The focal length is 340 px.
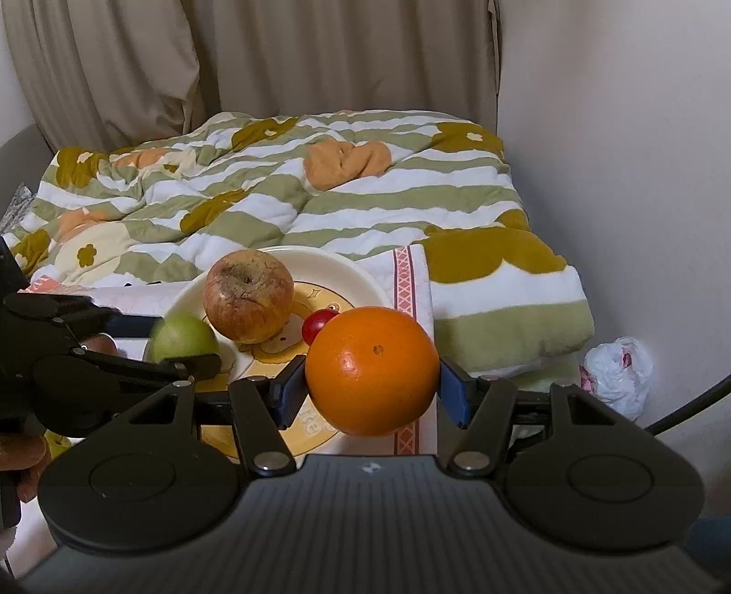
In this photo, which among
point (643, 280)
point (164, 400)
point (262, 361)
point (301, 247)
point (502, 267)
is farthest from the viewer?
point (643, 280)

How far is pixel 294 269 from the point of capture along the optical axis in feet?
0.977

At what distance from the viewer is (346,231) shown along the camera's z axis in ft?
2.148

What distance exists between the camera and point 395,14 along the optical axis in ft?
3.086

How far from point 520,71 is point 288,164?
0.748 meters

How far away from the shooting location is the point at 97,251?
65.9 cm

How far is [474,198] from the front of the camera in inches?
26.57

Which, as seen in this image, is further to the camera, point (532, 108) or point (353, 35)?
point (353, 35)

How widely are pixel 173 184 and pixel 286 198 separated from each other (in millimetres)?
387

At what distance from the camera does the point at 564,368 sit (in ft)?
1.514

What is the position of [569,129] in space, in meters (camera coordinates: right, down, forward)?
(0.470, -0.358, 0.642)

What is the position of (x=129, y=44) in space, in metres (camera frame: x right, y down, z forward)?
(-0.938, -0.931, 0.824)

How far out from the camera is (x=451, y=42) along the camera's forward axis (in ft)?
3.337

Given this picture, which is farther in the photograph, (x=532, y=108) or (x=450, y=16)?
(x=450, y=16)

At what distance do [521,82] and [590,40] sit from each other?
394 mm

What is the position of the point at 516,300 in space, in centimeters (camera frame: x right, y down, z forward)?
(18.1, 2.3, 39.3)

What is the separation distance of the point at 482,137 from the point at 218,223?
75.4cm

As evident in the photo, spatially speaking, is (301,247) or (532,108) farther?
(532,108)

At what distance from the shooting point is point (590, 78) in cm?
50.5

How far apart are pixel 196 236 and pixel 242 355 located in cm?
45.3

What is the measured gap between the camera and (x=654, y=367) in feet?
1.384

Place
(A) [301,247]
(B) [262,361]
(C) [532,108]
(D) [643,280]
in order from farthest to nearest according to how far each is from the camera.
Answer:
(C) [532,108], (D) [643,280], (A) [301,247], (B) [262,361]

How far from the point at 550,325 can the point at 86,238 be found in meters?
1.034
